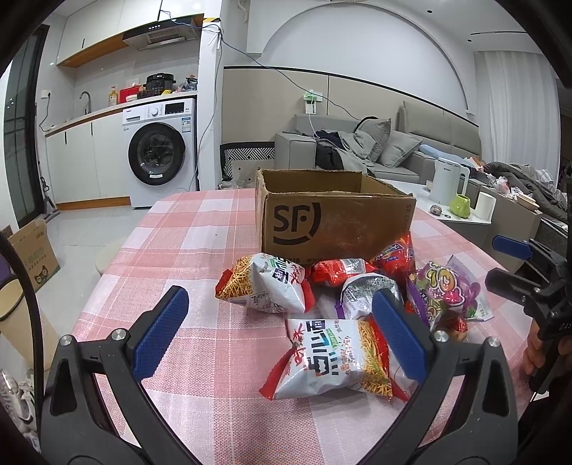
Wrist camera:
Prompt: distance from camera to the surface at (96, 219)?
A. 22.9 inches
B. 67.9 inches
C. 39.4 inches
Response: B.

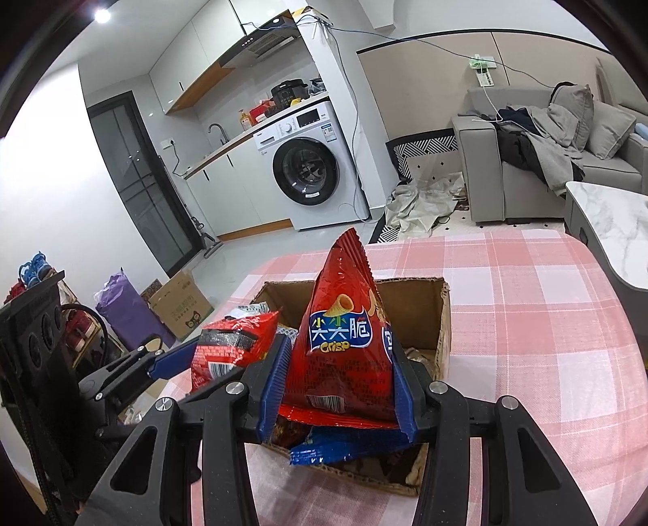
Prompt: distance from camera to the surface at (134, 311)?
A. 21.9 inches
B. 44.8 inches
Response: B.

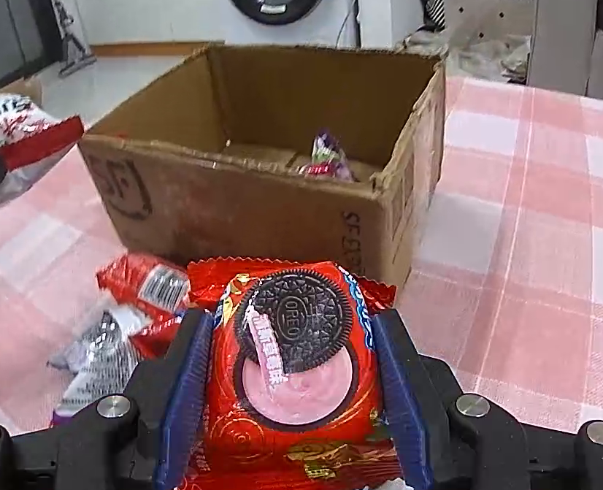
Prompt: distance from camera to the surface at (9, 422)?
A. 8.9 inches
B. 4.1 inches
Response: A.

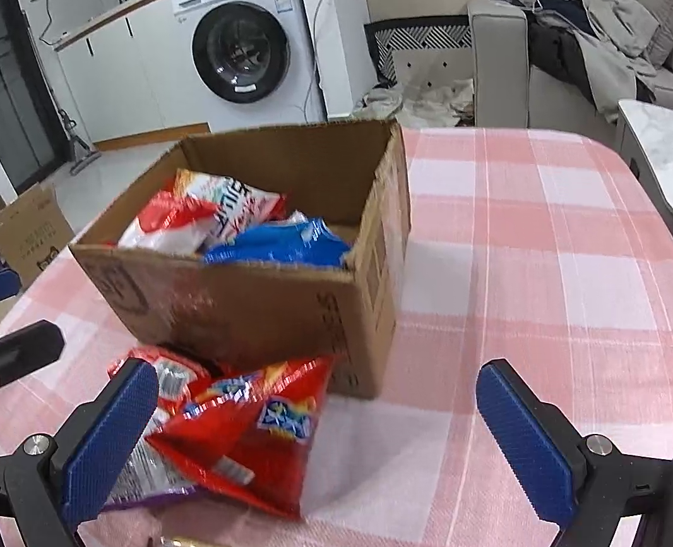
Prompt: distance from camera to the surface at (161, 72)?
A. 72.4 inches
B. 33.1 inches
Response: A.

